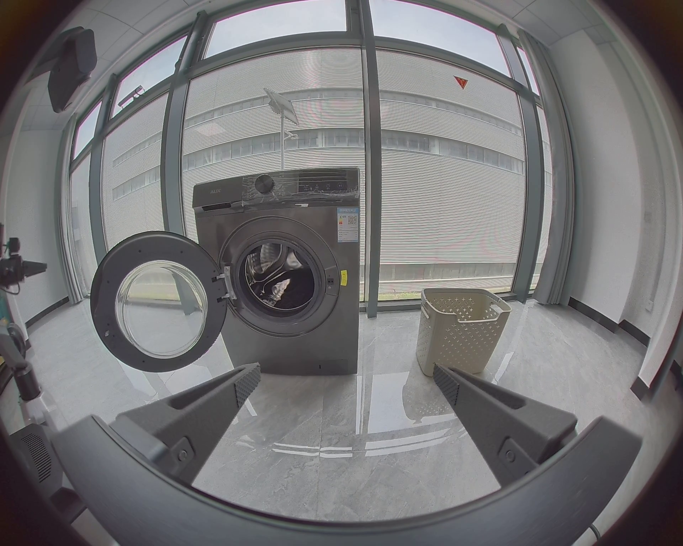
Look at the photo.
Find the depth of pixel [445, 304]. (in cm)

85.1 cm

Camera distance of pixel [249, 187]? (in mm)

518 mm

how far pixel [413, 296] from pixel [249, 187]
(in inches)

50.8 in

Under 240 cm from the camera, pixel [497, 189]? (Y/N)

Y

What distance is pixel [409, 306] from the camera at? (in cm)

133.5 cm

